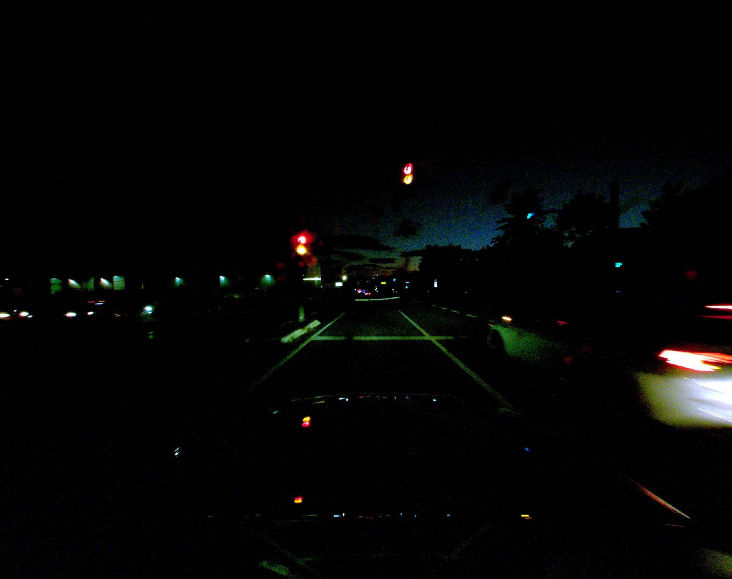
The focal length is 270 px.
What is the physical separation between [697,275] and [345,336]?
808 inches

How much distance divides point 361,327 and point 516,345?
6.57 meters

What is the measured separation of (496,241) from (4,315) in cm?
4765

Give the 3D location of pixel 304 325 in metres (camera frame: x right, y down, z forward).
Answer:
(-2.55, 1.40, 10.47)

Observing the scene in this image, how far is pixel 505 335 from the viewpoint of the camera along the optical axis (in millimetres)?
5212

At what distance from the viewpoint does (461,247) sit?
214 feet

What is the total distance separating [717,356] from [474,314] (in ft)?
42.9

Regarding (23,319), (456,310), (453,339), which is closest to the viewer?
(453,339)

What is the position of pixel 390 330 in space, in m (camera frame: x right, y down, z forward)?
(0.72, 1.50, 9.90)

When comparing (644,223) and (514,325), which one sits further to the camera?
(644,223)

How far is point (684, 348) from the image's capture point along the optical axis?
246cm

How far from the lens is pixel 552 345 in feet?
12.8

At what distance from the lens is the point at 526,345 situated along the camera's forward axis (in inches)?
177

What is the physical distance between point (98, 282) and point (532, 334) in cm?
10880

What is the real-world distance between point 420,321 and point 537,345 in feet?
28.2

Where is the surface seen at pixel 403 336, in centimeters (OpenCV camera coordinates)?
(102, 150, 868)

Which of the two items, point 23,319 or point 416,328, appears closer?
point 416,328

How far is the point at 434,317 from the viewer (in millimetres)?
14137

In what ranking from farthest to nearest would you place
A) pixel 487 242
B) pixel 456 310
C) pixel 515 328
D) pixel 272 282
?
pixel 272 282 → pixel 487 242 → pixel 456 310 → pixel 515 328

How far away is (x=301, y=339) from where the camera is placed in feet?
26.8

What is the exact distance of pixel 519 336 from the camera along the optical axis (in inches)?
185

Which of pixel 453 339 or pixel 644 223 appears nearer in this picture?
pixel 453 339

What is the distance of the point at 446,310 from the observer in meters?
18.4
